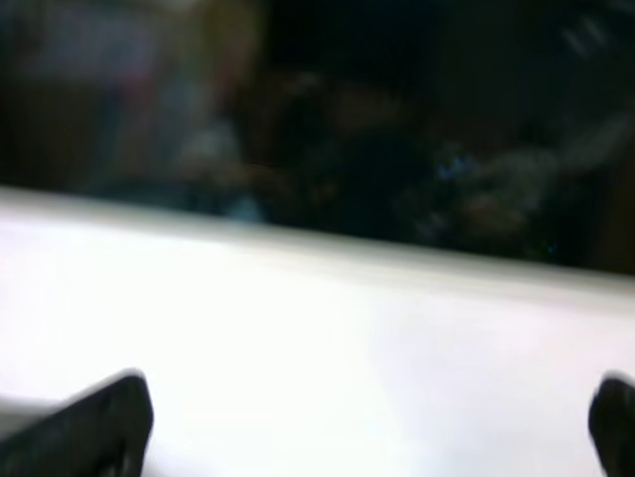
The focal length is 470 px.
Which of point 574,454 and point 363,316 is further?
point 574,454

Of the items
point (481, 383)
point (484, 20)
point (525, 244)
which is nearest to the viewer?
point (484, 20)

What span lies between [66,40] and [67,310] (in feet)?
0.95

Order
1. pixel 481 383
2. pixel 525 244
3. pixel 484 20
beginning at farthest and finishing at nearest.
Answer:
pixel 525 244, pixel 481 383, pixel 484 20

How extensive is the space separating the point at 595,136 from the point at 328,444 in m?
0.52

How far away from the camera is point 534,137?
0.57 metres

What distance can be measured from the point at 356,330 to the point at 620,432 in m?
0.47

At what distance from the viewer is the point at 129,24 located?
0.52 metres

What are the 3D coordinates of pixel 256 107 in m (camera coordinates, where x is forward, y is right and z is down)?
(0.549, -0.070, -0.152)

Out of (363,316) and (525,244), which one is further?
(525,244)

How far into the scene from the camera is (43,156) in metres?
0.55

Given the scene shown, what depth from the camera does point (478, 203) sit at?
23.09 inches

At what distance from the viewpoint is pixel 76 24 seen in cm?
51.4

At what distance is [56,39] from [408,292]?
47.0cm

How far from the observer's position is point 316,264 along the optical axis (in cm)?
53.6

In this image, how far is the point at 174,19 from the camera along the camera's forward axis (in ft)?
1.70

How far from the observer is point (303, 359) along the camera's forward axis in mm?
541

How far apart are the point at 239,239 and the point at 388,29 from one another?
0.30m

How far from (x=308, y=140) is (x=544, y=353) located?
0.40 meters

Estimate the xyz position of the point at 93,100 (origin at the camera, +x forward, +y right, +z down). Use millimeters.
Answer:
(538, -245, -152)

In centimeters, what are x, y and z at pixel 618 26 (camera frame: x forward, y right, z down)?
(53.0, 37.1, -26.2)

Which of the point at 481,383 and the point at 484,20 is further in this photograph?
the point at 481,383

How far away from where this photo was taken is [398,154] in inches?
22.35
